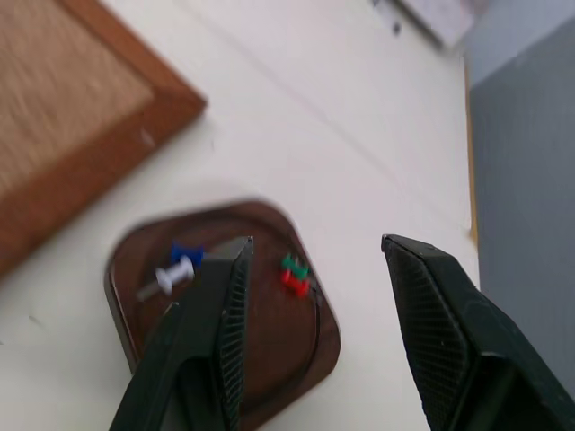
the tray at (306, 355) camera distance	0.152 meters
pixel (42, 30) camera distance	0.144 meters
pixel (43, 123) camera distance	0.129 meters
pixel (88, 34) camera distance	0.155 meters
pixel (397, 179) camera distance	0.280 meters
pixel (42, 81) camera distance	0.135 meters
